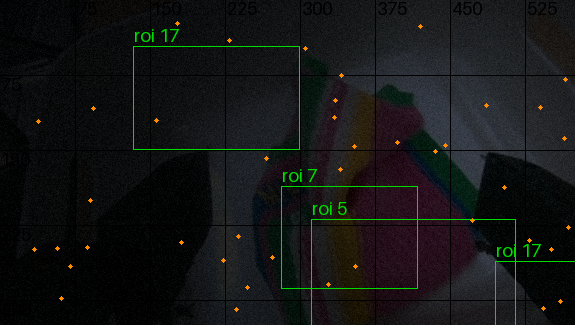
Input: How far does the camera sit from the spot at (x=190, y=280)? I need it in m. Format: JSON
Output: {"result_m": 0.229}
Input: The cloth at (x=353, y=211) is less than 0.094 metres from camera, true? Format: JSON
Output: {"result": false}
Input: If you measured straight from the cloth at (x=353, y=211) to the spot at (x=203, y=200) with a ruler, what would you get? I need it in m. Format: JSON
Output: {"result_m": 0.101}
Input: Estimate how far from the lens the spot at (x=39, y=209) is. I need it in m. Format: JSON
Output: {"result_m": 0.165}
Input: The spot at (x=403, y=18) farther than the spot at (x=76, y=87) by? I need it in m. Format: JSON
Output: {"result_m": 0.045}
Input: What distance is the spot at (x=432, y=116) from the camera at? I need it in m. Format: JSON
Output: {"result_m": 0.252}
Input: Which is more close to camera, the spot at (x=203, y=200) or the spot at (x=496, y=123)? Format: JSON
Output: {"result": "spot at (x=203, y=200)"}
